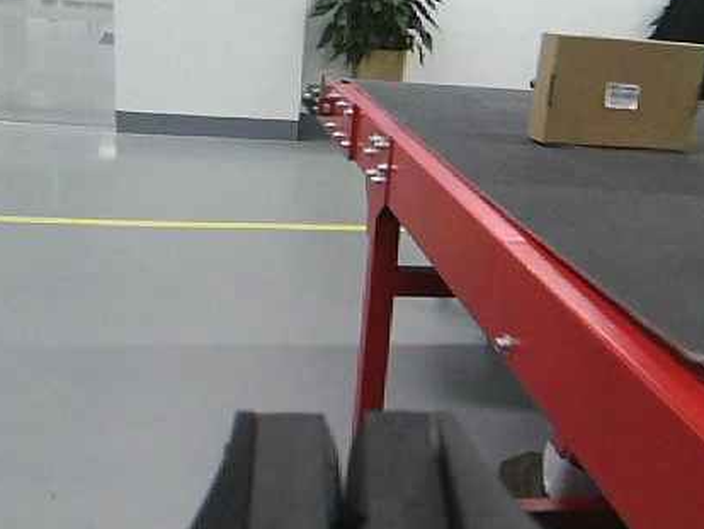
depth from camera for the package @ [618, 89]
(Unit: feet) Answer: The depth is 3 feet.
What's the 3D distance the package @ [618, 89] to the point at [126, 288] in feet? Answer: They're about 6 feet apart.
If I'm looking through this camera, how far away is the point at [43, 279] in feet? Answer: Somewhere near 8 feet.
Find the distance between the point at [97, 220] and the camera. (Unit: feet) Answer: It's roughly 10 feet from the lens.
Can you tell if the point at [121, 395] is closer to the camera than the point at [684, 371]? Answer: no
